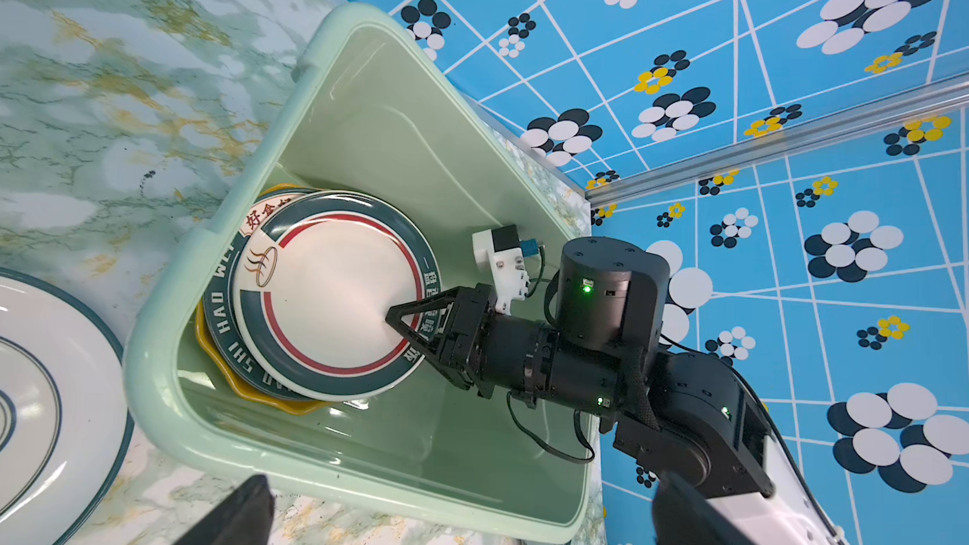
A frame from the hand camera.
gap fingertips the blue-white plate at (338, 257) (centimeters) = 29.2
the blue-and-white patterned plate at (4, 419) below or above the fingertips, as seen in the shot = above
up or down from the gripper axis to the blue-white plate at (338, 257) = down
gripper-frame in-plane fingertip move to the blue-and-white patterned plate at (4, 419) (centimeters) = 27.2 to the left, 9.2 down
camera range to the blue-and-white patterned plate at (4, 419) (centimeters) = 23.5
